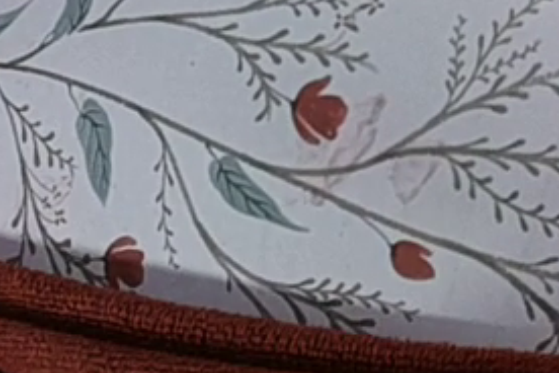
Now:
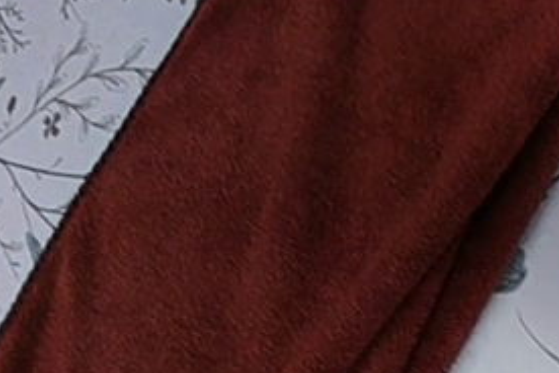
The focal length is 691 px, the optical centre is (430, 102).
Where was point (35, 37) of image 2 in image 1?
out of view
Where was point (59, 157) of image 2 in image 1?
out of view
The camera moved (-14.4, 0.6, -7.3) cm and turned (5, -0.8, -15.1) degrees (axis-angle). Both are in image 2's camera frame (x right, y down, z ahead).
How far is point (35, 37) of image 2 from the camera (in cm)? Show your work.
Match in image 1: out of view, so can't triangulate
Depth ≈ 28.8 cm
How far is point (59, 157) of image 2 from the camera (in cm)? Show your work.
Match in image 1: out of view, so can't triangulate
Depth ≈ 25.9 cm
